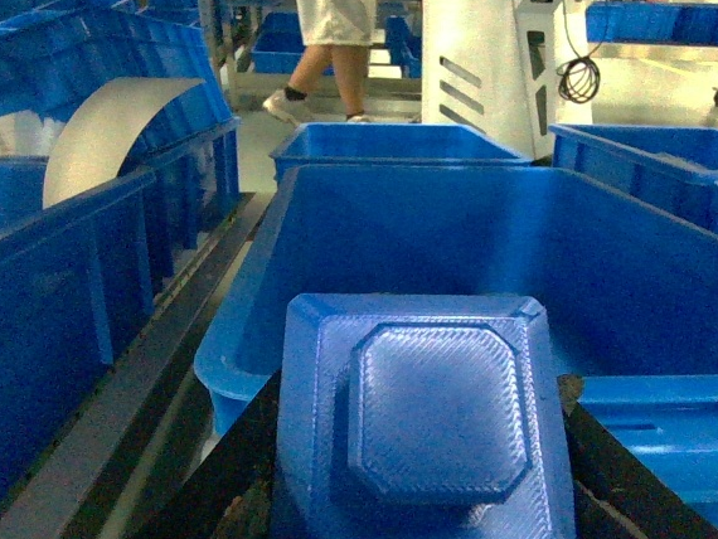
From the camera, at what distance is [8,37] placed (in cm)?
52.1

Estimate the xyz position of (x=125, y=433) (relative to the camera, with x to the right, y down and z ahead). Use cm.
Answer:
(-17.3, 12.2, 37.8)

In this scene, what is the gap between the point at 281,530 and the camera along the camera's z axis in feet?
0.200

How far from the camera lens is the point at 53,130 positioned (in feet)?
1.934

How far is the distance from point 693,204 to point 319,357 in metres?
0.646

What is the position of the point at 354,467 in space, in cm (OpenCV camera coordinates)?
(-0.1, 2.4, 6.2)

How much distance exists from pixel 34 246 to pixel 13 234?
2.4 cm

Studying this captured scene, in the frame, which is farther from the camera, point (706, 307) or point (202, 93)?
point (202, 93)

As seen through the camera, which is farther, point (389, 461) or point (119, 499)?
point (119, 499)

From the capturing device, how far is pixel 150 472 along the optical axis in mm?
378

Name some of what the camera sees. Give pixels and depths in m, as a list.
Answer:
- curved grey sheet (106,131): 0.513 m
- large blue crate (246,338): 0.229 m

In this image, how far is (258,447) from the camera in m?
0.072

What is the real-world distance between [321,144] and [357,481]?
99.1 cm

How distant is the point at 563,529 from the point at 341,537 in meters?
0.034

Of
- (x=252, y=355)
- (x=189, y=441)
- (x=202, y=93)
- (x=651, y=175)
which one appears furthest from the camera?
(x=202, y=93)

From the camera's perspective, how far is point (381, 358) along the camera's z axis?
0.221 ft

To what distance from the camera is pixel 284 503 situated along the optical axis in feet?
0.206

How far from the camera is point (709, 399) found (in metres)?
0.177
